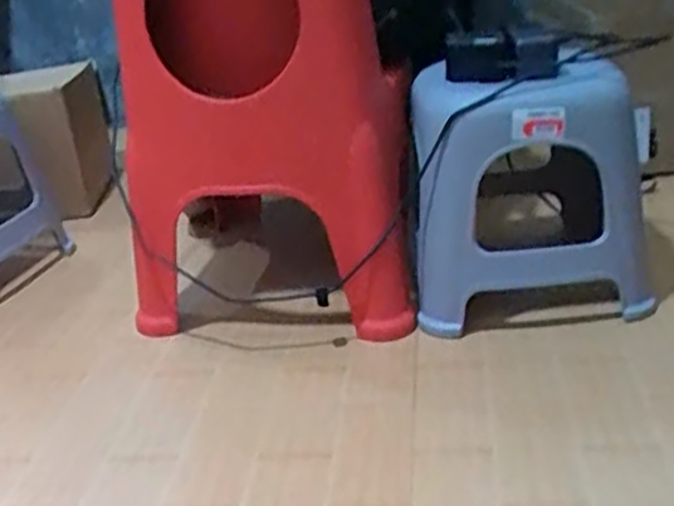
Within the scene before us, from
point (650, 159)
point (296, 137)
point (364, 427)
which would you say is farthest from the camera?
point (650, 159)

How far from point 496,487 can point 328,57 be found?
52.6cm

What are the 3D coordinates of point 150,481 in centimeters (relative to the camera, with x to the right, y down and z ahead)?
(-19.3, 23.6, 85.5)

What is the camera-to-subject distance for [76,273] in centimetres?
134.8

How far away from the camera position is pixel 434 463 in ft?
2.724

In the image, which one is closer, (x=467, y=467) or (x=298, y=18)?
(x=467, y=467)

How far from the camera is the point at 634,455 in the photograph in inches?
31.05

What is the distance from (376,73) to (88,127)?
32.53 inches

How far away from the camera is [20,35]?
2.008m

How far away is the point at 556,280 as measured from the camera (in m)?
0.987

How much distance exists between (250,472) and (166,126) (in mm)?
439

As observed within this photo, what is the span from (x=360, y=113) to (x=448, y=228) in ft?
0.596

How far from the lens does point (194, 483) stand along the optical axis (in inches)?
33.29

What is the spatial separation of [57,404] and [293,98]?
468 mm

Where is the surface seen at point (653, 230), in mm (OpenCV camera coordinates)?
(446, -31, 1151)

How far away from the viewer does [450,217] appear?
3.348 ft

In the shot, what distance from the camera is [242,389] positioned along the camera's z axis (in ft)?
3.233

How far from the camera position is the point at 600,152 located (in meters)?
0.956

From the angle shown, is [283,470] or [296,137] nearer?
[283,470]

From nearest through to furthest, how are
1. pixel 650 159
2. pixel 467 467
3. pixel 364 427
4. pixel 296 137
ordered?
1. pixel 467 467
2. pixel 364 427
3. pixel 296 137
4. pixel 650 159

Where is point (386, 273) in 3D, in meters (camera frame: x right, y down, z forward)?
(0.063, 0.026, 1.036)

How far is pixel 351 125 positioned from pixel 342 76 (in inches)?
2.58
